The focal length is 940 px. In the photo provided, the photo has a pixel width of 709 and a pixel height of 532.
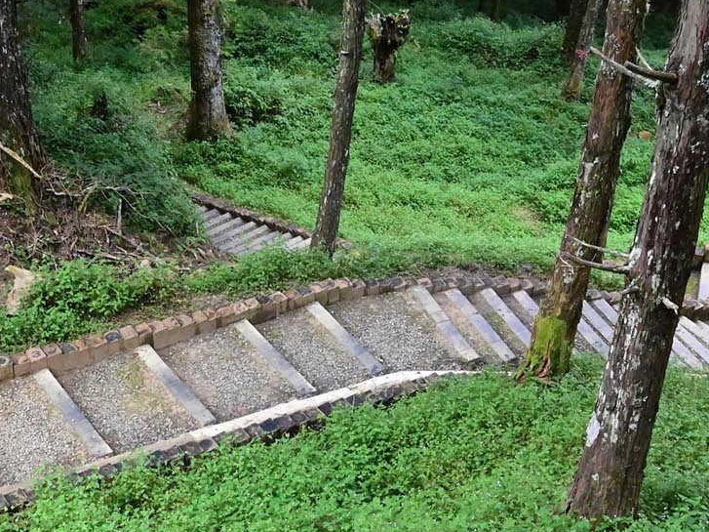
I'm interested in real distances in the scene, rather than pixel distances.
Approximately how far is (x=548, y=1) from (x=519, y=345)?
20.9 meters

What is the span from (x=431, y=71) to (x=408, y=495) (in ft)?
48.5

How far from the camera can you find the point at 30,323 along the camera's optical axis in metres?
8.61

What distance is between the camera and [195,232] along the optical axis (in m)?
11.5

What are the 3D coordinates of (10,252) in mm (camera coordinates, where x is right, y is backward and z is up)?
(-3602, -9577, 147)

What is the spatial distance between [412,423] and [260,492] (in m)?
1.47

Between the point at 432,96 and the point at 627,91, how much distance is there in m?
12.0

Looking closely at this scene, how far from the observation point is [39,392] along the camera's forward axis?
26.4ft

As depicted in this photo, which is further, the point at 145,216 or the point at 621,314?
the point at 145,216

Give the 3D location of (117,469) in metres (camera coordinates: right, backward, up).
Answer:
(-1.82, -6.96, -1.55)

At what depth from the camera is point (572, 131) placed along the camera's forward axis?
1830 cm

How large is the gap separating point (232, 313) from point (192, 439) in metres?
2.04

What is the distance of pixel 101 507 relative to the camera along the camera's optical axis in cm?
634

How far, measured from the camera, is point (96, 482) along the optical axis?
6.73m

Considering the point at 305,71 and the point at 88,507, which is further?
the point at 305,71

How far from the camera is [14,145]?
33.6ft

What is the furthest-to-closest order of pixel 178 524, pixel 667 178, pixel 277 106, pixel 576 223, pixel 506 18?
pixel 506 18
pixel 277 106
pixel 576 223
pixel 178 524
pixel 667 178

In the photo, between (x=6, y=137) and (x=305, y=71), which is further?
(x=305, y=71)

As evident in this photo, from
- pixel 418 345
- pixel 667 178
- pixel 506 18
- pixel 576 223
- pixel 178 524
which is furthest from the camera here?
pixel 506 18

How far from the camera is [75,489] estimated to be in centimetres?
662

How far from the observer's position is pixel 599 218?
314 inches

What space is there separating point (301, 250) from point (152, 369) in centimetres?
267

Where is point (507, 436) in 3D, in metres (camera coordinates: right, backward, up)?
(1.13, -7.20, -1.30)
